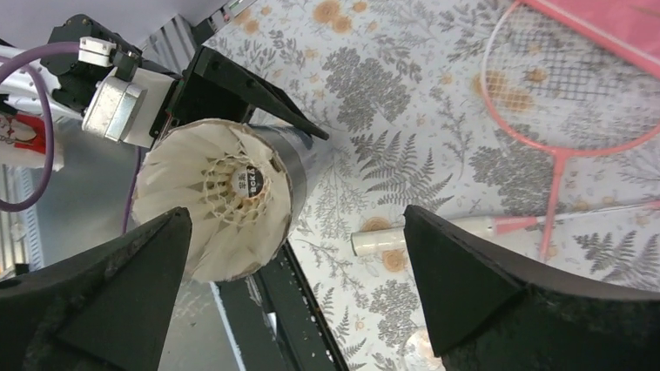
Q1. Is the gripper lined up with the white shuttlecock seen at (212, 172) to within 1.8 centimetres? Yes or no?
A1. no

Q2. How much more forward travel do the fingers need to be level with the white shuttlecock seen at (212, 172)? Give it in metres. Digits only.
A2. 0.020

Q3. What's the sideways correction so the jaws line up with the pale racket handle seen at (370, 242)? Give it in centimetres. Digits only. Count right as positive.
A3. 8.9

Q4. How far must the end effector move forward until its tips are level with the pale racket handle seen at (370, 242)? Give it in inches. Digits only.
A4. 5.7

